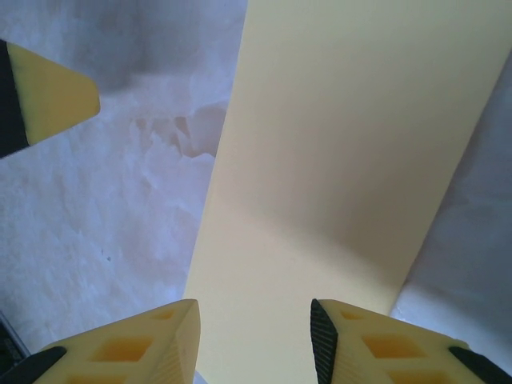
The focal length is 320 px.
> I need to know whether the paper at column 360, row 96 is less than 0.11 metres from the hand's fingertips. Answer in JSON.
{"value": true}
